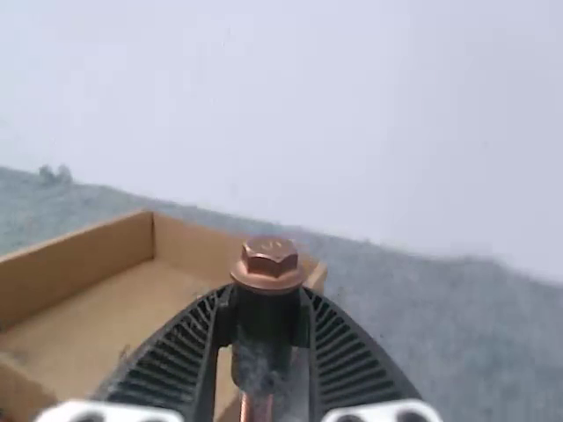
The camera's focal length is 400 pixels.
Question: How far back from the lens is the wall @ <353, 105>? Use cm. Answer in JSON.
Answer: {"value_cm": 39.6}

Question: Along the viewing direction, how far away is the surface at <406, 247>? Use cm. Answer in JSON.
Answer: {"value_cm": 42.8}

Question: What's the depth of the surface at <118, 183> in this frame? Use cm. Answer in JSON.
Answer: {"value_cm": 49.7}

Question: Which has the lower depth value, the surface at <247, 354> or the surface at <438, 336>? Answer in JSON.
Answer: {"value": "surface at <247, 354>"}

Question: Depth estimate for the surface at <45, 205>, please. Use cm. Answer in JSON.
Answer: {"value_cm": 45.6}

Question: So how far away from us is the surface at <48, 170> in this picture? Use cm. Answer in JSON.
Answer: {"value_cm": 52.0}

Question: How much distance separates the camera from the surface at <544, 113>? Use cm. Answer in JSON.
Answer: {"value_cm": 36.0}

